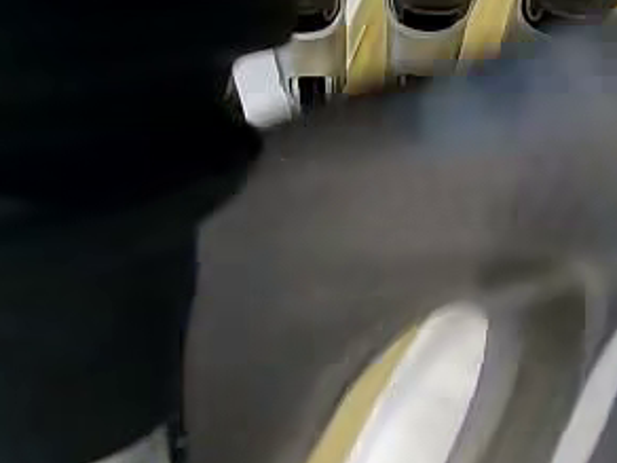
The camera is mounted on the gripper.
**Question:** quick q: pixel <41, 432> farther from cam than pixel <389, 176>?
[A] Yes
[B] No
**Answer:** [B]

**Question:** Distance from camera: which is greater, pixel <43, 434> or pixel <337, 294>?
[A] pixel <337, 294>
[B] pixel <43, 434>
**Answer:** [A]

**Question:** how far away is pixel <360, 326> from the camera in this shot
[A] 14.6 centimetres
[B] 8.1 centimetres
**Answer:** [A]

